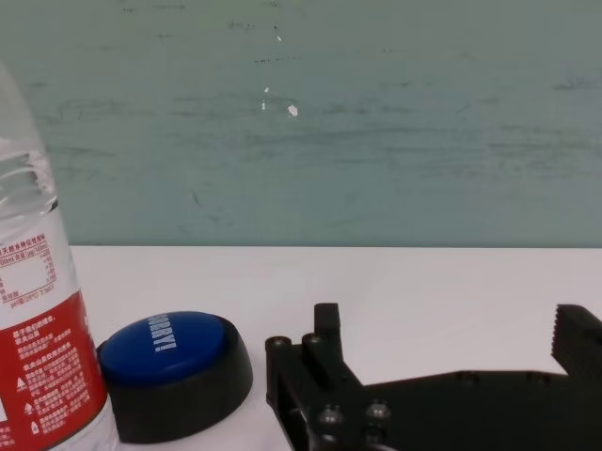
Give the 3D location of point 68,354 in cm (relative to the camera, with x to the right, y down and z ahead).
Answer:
(-9.5, 4.8, 22.7)

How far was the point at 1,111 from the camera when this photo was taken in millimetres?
202

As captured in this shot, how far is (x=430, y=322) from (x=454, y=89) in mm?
189

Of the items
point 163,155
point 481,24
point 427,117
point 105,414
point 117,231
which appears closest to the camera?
point 105,414

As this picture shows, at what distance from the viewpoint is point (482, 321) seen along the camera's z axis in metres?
0.364

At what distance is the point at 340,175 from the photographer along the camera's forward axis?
49.2cm

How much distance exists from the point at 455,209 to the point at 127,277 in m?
0.286

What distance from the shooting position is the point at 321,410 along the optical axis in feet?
0.360

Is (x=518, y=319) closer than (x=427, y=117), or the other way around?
(x=518, y=319)

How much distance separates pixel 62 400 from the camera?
226mm

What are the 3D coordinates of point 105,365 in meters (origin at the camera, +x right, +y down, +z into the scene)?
(-0.102, 0.067, 0.288)

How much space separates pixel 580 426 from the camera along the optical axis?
10.8cm

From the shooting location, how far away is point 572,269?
1.398 feet

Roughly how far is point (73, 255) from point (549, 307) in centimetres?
43.3

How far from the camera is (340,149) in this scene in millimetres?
484

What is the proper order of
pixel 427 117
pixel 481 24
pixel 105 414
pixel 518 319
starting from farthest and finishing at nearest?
pixel 427 117
pixel 481 24
pixel 518 319
pixel 105 414

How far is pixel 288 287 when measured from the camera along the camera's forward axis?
441mm

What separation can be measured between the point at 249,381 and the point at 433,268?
0.195 m

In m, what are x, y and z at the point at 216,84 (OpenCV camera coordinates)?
(-0.080, -0.129, 0.493)

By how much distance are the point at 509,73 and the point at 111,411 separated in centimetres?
35.6

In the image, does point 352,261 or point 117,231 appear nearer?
point 352,261

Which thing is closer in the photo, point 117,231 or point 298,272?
point 298,272

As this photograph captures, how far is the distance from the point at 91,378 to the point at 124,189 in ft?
1.128
